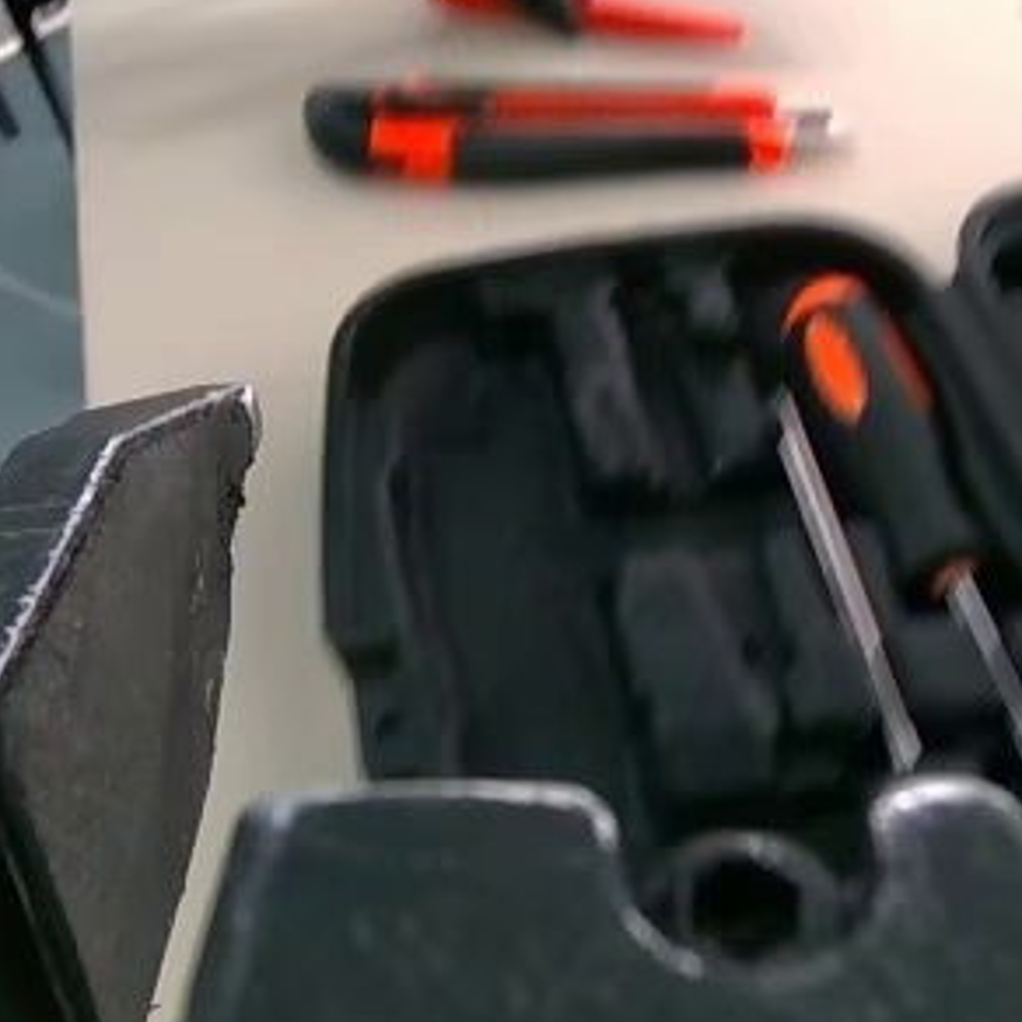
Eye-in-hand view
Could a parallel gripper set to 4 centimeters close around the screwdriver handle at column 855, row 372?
yep

